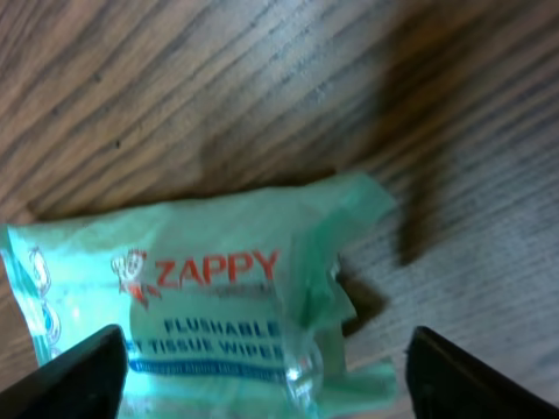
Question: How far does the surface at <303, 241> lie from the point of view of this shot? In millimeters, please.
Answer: around 87 millimeters

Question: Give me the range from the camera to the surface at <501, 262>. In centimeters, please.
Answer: around 10.7 centimeters

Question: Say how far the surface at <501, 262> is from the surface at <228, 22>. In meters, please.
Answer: around 0.097 meters

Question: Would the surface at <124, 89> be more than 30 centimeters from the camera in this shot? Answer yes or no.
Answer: no

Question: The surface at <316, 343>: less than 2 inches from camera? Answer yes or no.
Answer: no

